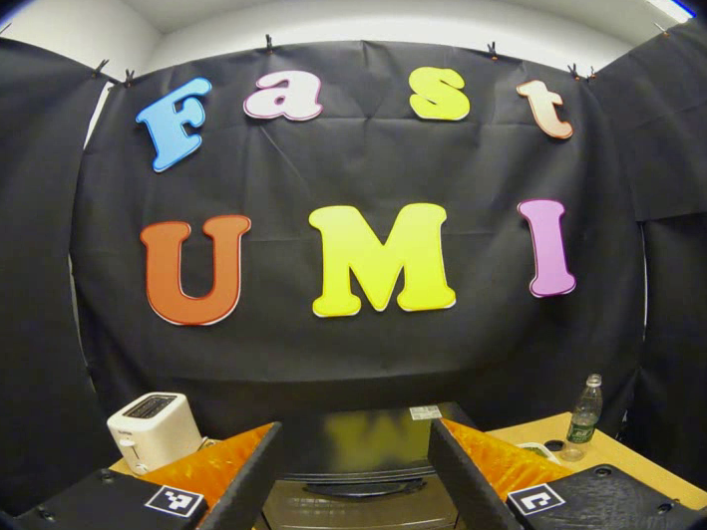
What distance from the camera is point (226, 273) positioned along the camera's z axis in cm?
72.1

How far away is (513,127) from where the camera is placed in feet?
2.561

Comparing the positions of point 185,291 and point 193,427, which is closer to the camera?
point 193,427

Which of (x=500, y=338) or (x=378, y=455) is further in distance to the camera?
(x=500, y=338)

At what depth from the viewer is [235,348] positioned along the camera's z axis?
0.694m

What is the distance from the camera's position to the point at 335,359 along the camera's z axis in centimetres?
70.1

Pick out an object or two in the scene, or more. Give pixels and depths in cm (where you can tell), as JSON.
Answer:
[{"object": "toaster", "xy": [155, 430], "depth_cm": 41.4}, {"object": "clear plastic bottle", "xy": [584, 410]}, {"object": "closed black electric oven", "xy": [359, 495]}]

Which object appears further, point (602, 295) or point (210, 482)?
point (602, 295)

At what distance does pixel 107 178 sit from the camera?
711mm

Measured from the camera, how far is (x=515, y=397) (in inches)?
27.80

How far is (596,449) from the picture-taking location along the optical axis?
40.9cm

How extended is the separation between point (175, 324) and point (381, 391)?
0.540 m

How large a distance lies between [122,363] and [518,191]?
1218mm

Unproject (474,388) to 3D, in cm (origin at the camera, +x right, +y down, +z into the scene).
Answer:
(30.4, 34.7, 70.2)

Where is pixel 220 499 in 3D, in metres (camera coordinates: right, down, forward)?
(-0.040, 0.077, 0.063)

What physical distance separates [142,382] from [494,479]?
91.0 cm

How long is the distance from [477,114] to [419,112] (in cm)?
18.0

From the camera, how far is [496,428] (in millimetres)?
696
